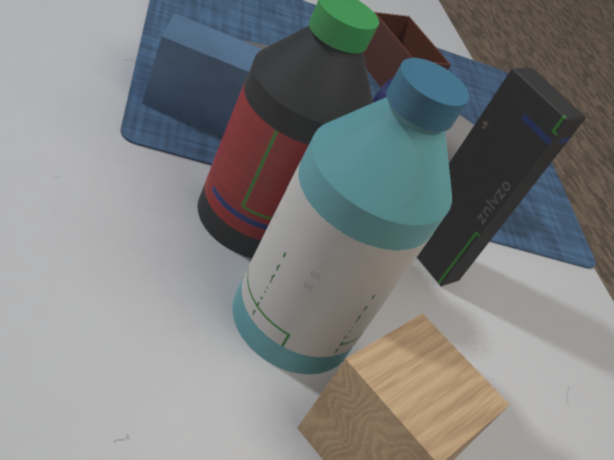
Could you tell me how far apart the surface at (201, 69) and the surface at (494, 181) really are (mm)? 182
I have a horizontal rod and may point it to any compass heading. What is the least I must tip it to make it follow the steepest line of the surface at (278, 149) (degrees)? 90
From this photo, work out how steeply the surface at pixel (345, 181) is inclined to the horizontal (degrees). 57
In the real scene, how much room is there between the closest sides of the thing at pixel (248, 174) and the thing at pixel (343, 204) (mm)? 8
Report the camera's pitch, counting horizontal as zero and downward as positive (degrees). 39
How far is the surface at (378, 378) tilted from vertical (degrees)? 90
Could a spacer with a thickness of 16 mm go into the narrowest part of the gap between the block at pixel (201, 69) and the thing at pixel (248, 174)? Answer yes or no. yes
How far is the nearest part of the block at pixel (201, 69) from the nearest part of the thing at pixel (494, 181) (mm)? 118
